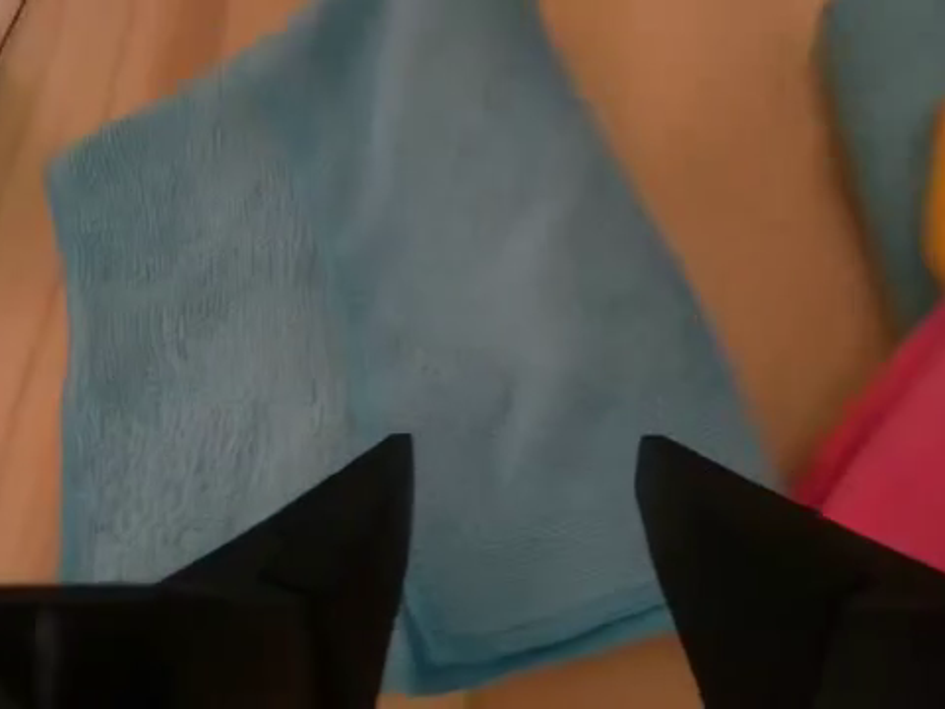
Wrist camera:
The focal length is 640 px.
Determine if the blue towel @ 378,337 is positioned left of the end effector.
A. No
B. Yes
B.
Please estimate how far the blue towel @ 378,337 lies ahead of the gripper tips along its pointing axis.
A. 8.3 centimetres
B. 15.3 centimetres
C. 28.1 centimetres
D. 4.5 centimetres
A.
